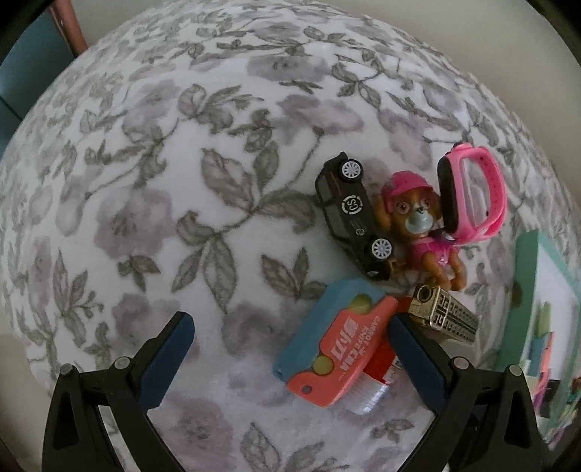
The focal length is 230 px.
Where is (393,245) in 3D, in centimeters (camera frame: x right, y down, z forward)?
(5.0, 0.4, 10.4)

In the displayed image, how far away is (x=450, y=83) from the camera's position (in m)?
0.205

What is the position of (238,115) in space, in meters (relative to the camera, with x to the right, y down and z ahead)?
(-0.040, -0.094, 0.160)

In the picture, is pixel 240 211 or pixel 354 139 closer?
pixel 240 211

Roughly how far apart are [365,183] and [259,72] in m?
0.143

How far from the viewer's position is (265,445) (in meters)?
0.100

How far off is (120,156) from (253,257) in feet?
0.485

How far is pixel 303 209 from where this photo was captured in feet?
0.466

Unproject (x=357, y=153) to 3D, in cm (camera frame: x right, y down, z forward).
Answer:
(4.9, -6.1, 15.6)

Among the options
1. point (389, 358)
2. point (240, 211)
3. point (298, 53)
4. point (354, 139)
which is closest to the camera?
point (389, 358)

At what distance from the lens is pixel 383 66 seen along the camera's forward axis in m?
0.194

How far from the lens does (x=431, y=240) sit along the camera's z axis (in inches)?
4.65

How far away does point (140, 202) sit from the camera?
13.7cm

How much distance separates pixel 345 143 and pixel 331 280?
3.91 inches

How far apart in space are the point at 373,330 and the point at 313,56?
236 mm

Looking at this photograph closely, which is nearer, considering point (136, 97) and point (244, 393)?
point (244, 393)

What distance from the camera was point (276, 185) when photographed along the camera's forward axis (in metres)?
0.145

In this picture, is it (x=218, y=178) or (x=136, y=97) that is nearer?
(x=218, y=178)

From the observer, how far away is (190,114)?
15.9 centimetres

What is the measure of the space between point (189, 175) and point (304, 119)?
95mm

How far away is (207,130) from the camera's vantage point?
15.5cm

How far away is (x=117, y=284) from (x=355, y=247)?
0.153 m

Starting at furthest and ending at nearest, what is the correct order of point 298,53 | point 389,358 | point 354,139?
point 298,53 > point 354,139 > point 389,358
